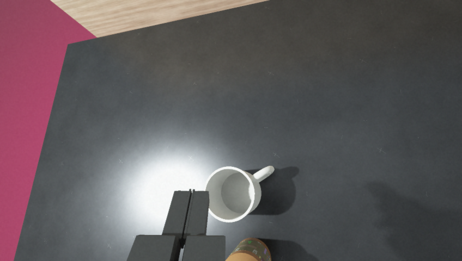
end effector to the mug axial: 156 millimetres
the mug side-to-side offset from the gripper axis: 31 millimetres right
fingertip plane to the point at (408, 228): 80 millimetres
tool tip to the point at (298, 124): 290 millimetres
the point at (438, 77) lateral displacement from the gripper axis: 369 millimetres right
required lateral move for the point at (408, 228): right
